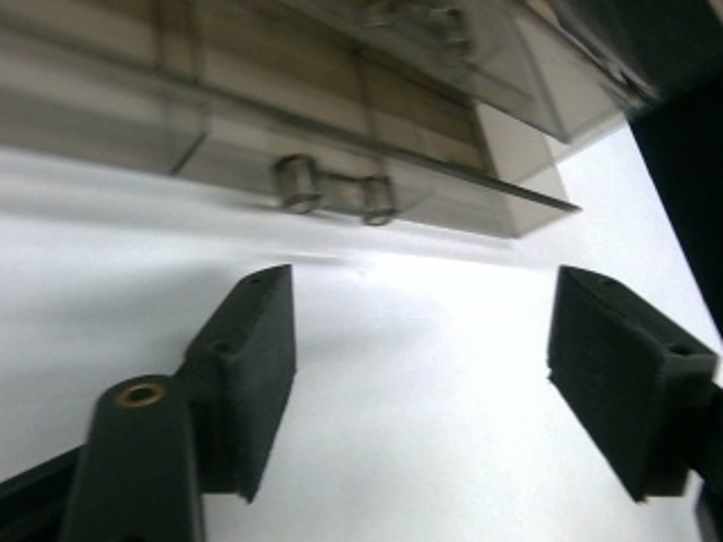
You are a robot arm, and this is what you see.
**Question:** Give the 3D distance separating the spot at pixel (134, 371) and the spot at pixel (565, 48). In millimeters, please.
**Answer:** 138

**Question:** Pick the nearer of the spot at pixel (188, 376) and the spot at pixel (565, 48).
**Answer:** spot at pixel (188, 376)

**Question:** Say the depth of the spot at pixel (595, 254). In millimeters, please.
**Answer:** 279

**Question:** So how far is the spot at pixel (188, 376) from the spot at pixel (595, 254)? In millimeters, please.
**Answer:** 267

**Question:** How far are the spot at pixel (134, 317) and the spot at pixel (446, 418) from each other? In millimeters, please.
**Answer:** 95

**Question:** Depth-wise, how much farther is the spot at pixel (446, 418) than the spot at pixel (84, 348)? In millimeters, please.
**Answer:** 57

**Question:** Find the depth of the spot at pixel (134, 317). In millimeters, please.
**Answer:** 102

